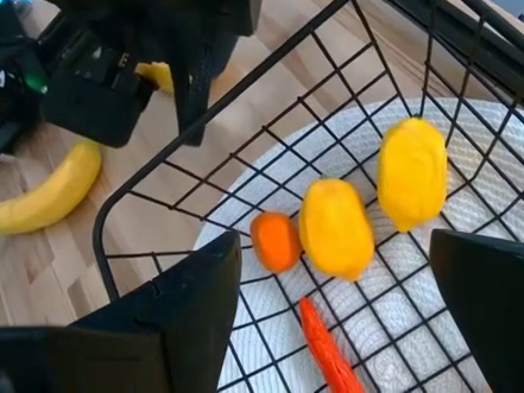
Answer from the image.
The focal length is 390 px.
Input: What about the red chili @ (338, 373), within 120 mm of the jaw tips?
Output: no
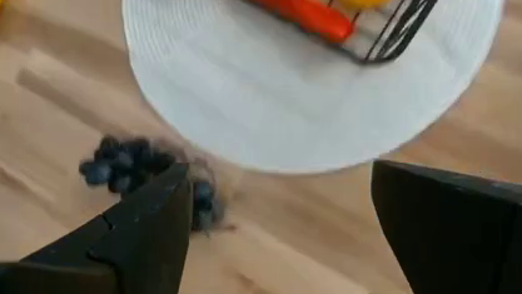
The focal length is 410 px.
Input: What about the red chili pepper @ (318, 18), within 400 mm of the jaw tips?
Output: yes
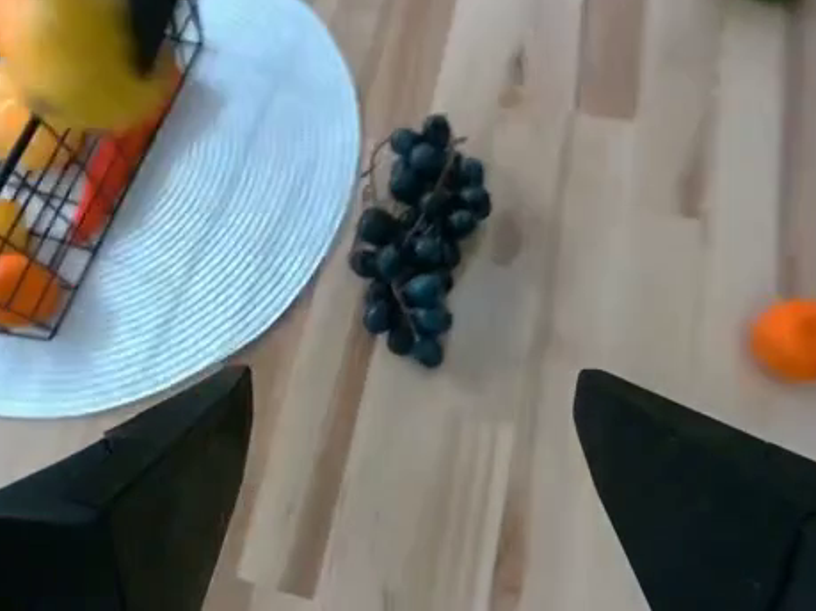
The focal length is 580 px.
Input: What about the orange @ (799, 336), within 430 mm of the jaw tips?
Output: yes
